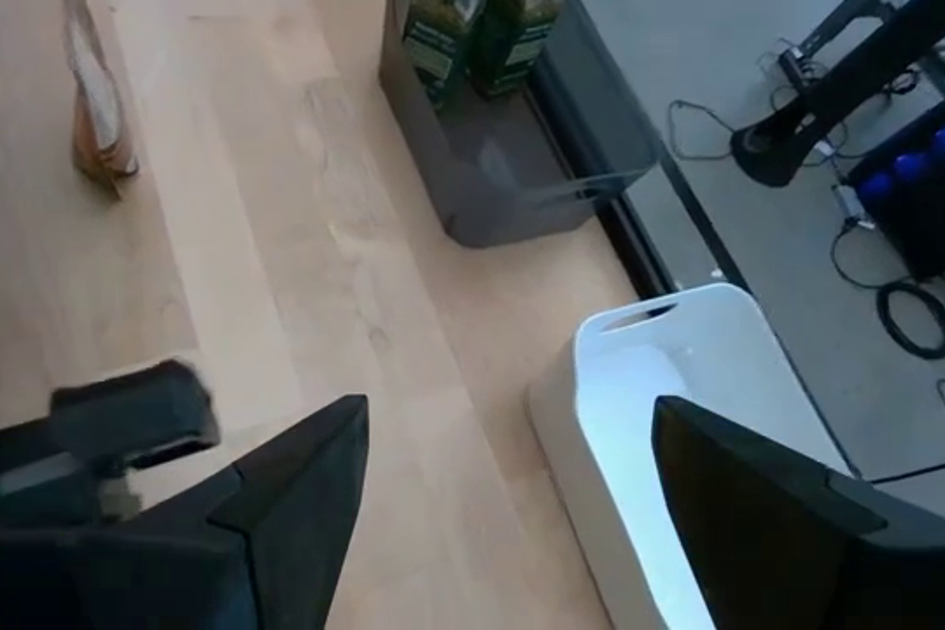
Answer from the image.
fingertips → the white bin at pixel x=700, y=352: 12.1 in
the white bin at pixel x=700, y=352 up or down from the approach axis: down
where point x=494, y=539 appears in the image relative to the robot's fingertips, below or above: below
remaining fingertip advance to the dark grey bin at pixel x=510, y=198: 9.8 in
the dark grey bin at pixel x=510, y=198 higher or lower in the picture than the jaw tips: higher
